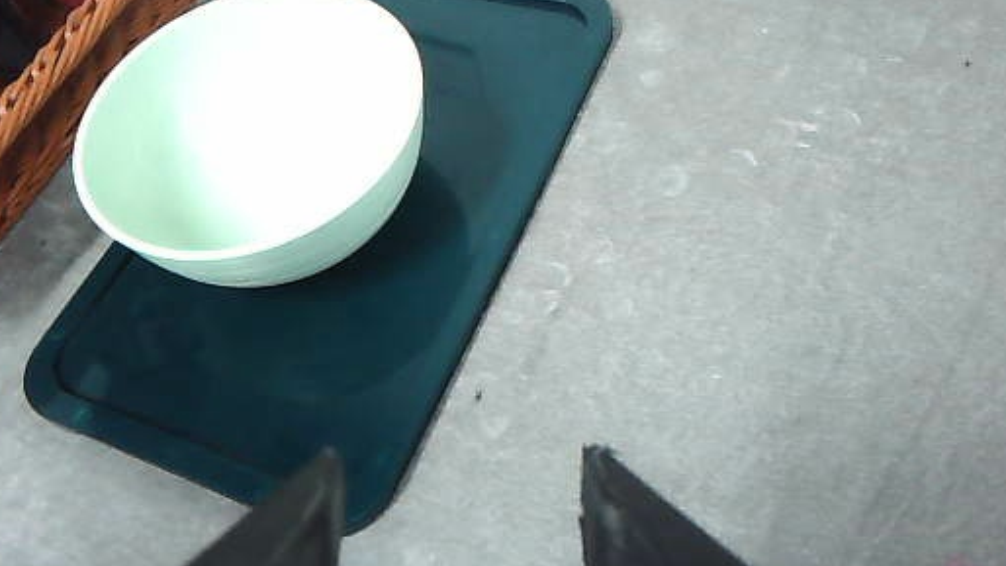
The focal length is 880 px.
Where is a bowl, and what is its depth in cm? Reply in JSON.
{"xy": [247, 143], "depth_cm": 37.0}
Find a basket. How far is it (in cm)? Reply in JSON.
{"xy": [20, 134], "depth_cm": 37.3}
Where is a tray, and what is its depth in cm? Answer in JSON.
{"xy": [220, 386], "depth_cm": 33.5}
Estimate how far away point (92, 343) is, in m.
0.356
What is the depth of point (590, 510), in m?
0.109
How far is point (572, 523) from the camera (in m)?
0.289
